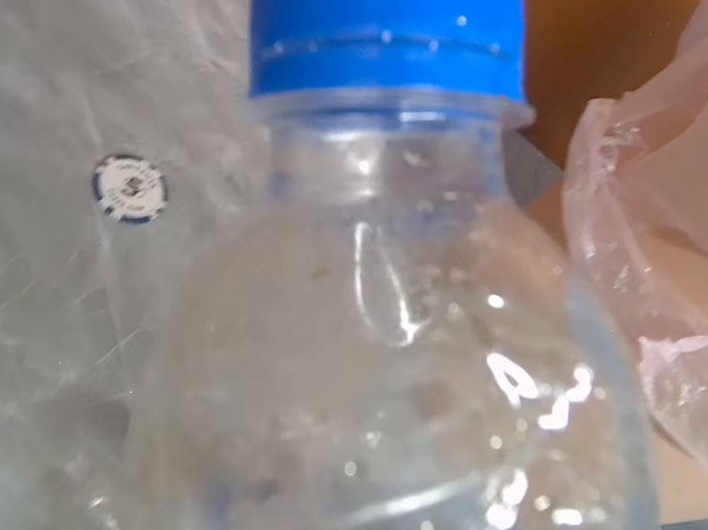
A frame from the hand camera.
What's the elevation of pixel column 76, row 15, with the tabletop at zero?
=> 0.000m
